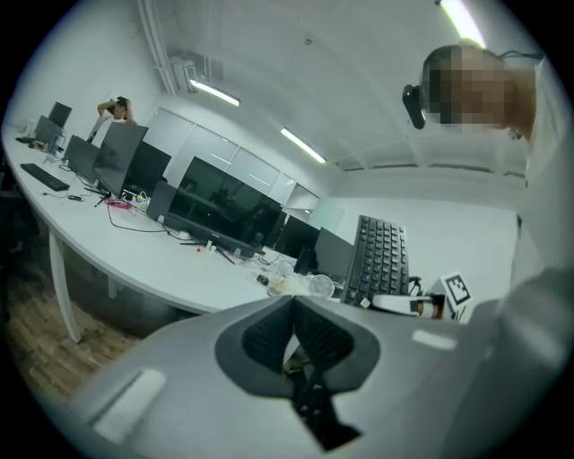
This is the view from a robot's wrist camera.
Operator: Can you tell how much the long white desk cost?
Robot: No, I can't tell its price by looking.
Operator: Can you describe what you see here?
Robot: My black gripper is over a pale surface in a white office, with a long desk of monitors and keyboards, a person at the far left and another person close by on the right.
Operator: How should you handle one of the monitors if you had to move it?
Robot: Hold it firmly, avoid pressing the screen.
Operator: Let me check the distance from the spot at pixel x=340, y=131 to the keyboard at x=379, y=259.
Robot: 3.52 m.
